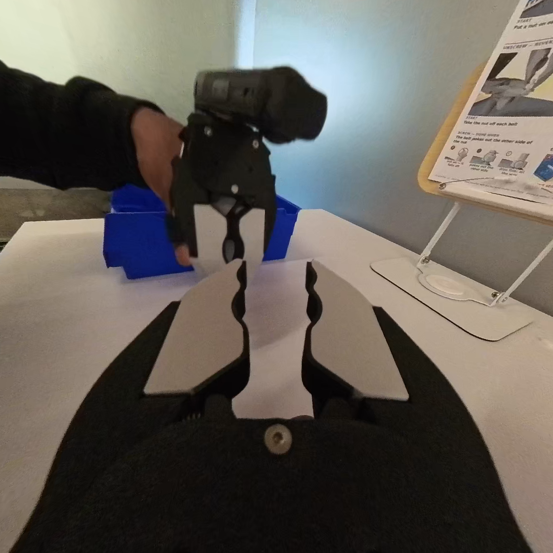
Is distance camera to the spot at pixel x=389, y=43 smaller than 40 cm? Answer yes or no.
No

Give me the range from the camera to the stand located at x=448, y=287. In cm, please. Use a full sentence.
The distance between the lens and the stand located at x=448, y=287 is 40.2 cm.

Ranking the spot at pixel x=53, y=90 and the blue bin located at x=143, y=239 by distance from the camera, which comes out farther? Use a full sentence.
Looking at the spot at pixel x=53, y=90 and the blue bin located at x=143, y=239, the one further back is the blue bin located at x=143, y=239.

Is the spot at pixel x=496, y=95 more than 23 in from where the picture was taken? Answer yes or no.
No

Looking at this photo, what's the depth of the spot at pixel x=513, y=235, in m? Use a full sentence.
Along the camera's viewing axis, the spot at pixel x=513, y=235 is 0.414 m out.

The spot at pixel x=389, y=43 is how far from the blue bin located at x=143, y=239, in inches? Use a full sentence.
The 3D distance between the blue bin located at x=143, y=239 and the spot at pixel x=389, y=43 comes to 27.6 in.

